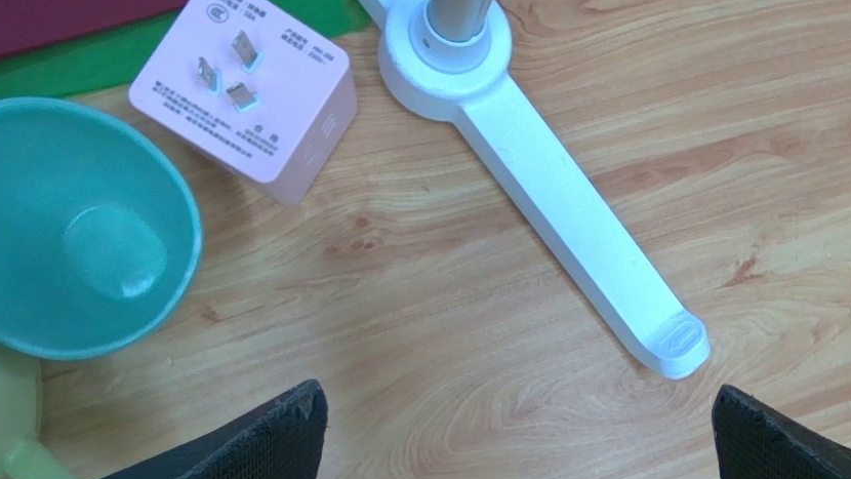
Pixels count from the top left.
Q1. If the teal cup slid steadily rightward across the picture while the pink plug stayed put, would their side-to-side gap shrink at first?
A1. yes

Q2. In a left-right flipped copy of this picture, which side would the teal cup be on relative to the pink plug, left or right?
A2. right

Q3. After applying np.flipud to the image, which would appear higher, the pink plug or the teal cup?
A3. the teal cup

